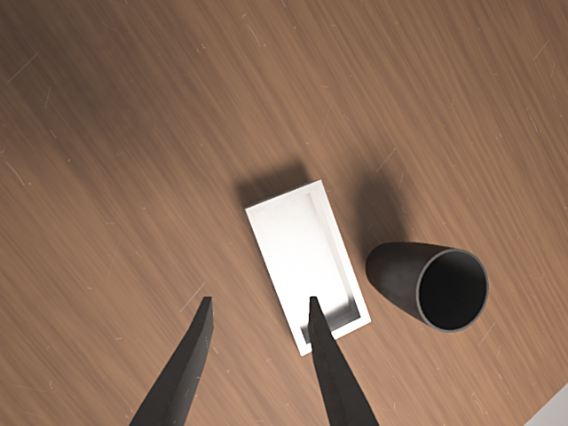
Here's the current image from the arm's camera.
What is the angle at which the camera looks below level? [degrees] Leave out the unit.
76
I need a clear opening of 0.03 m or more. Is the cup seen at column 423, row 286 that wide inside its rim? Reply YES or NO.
YES
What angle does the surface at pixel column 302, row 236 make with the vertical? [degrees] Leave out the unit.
90
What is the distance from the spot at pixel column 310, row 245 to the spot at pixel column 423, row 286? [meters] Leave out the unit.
0.10
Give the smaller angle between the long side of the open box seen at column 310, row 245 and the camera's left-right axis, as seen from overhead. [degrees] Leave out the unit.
69
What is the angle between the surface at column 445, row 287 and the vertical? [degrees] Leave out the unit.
3
